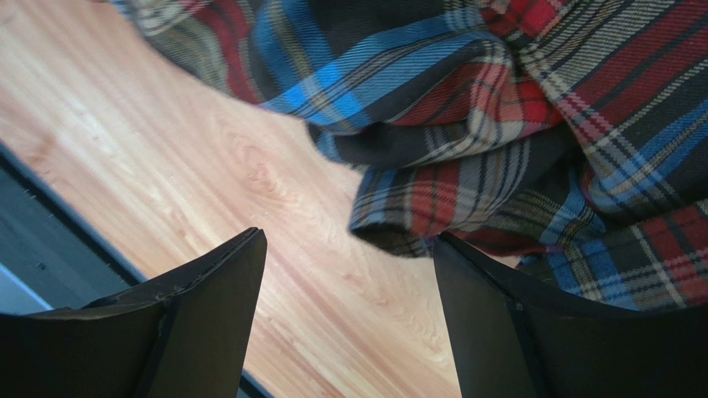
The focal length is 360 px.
<question>The spot at <305, 307> is less than 0.13 metres from camera, true? (yes/no)</question>
<answer>no</answer>
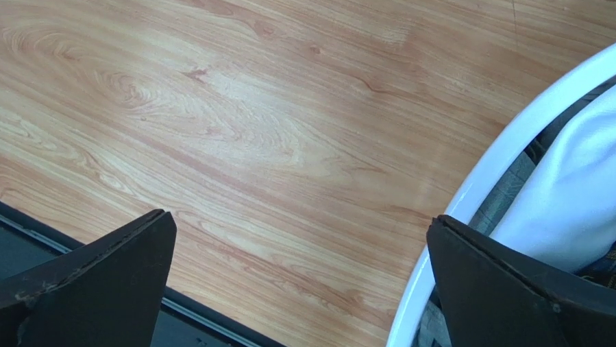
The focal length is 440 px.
<question>The spot at <512, 283> is less than 0.17 metres from camera, true? (yes/no)</question>
<answer>yes</answer>
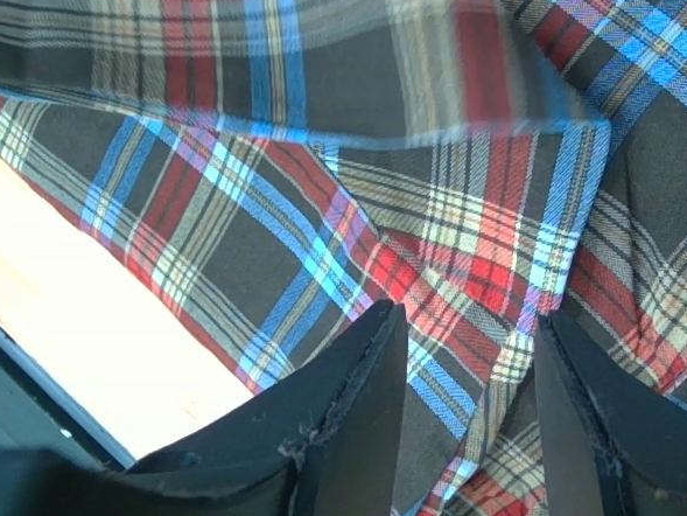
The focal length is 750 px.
<question>The spot at <85, 173> is less than 0.7 metres from camera, true? (yes/no)</question>
<answer>yes</answer>
